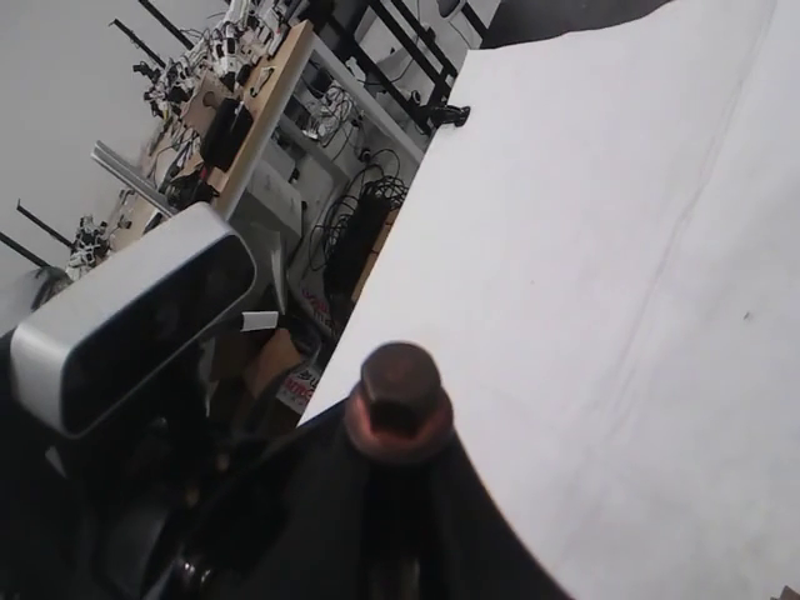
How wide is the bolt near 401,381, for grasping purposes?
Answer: 0.012 meters
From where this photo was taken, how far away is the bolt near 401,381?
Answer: 0.094 meters
